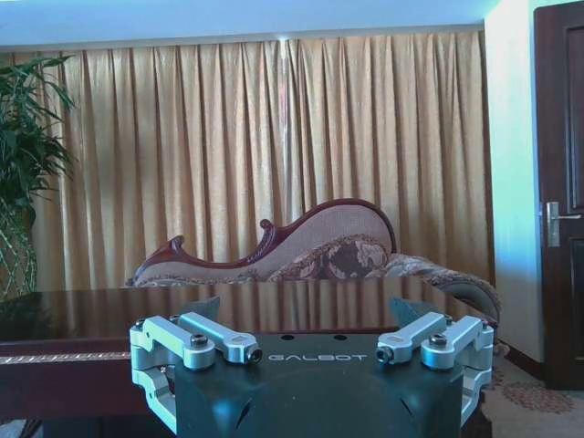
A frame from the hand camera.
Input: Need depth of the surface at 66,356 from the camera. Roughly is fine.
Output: 2 feet
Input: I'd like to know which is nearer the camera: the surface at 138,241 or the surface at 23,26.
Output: the surface at 23,26
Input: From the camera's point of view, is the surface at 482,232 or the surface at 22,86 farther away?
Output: the surface at 482,232
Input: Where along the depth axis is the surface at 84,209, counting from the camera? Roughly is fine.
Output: 9 feet
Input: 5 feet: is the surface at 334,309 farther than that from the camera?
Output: nope
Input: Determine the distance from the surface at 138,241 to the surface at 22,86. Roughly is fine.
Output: 4 feet
